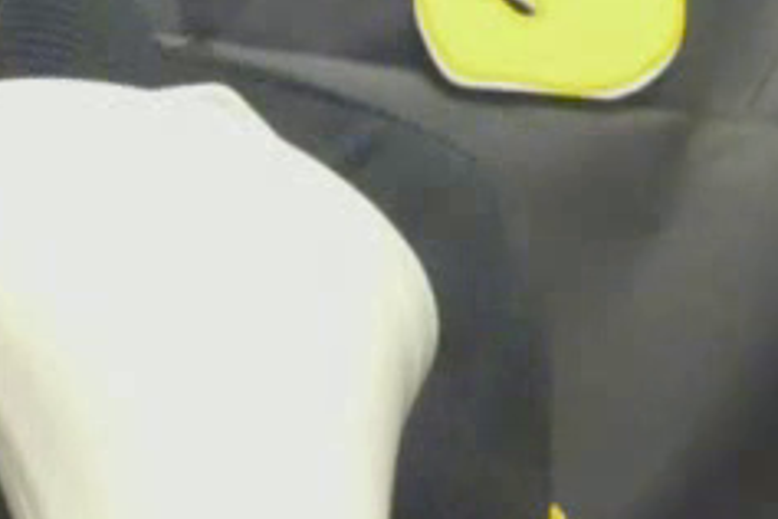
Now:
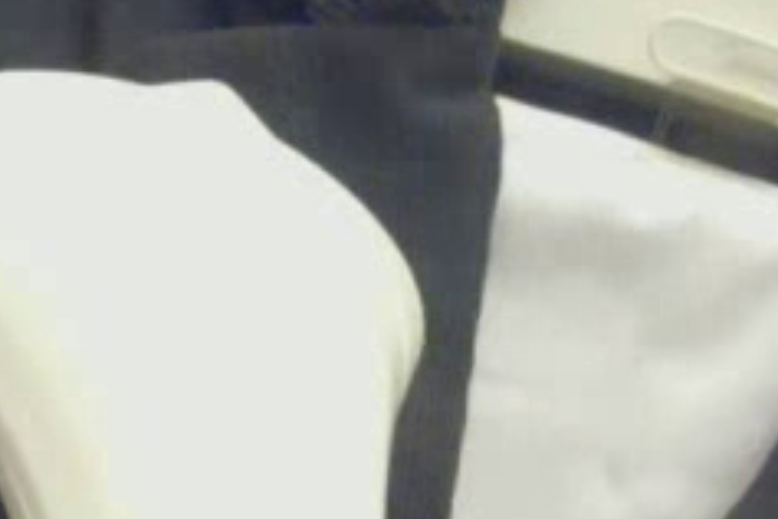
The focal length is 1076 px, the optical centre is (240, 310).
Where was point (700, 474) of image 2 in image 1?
out of view
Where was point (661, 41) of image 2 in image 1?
out of view
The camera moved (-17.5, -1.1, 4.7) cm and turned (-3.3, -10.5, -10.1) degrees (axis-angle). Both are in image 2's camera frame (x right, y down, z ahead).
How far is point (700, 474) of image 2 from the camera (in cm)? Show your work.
Match in image 1: out of view, so can't triangulate
Depth ~ 19.2 cm
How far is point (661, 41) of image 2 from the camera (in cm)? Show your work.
Match in image 1: out of view, so can't triangulate
Depth ~ 21.4 cm
